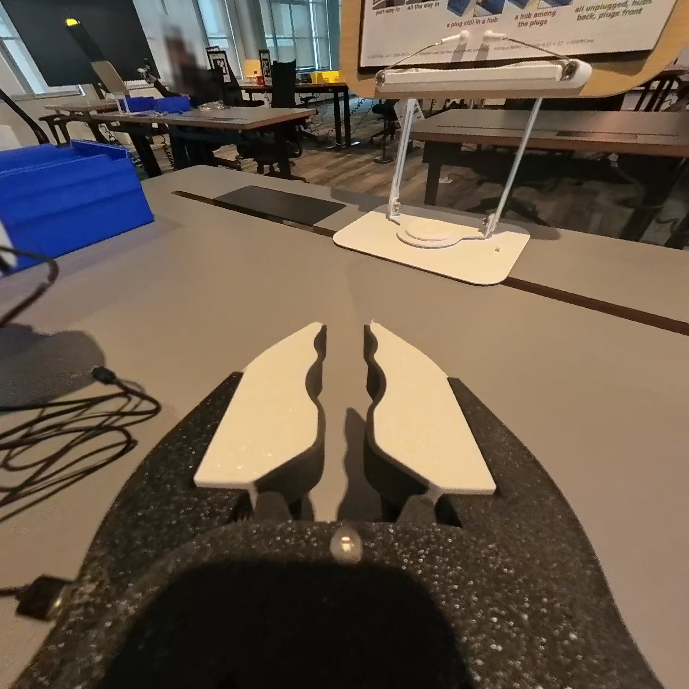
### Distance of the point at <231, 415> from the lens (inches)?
Close to 3.0 in.

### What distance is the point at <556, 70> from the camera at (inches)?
Around 10.0 in.

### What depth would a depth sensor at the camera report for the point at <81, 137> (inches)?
Estimated at 154.4 in.

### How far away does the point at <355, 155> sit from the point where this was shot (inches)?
That's 160.1 in.

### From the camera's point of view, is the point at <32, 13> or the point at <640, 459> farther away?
The more distant is the point at <32, 13>.

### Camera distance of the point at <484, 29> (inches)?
It's roughly 11.2 in from the lens.

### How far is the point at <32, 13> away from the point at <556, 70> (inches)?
My estimate is 258.6 in.

